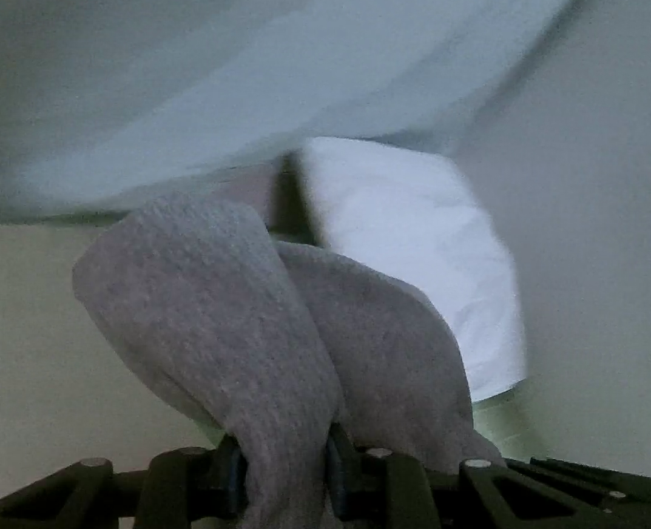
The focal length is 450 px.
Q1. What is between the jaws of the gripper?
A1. A grey cloth

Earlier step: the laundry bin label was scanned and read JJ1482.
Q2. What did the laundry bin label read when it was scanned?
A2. The laundry bin label read JJ1482.

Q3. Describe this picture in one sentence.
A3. A black gripper holds a bunched-up piece of soft fabric in front of a bright, pale object, with a draped, light-coloured sheet-like surface at the top.

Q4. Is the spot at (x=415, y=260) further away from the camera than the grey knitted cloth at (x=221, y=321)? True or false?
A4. true

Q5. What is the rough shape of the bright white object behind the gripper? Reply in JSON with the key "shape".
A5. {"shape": "roughly rectangular with rounded corners"}

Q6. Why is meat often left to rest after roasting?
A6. Resting helps the meat keep more of its juices when it is carved.

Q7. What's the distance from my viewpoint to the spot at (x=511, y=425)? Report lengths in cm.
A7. 50.7 centimetres

